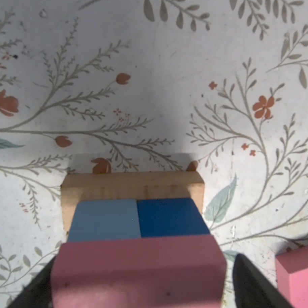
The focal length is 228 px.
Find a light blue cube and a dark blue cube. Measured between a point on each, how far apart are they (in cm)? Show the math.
Light blue cube: at (104, 219), depth ≈ 10.3 cm
Dark blue cube: at (171, 217), depth ≈ 10.7 cm
Gap across the image ≈ 3.0 cm
Depth gap = 10.7 - 10.3 = 0.4 cm
Straight-line distance = √(gap across the image² + depth gap²) = √(3.0² + 0.4²) = 3.0 cm
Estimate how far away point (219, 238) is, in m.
0.15
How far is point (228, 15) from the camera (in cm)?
11.4
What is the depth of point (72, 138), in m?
0.12
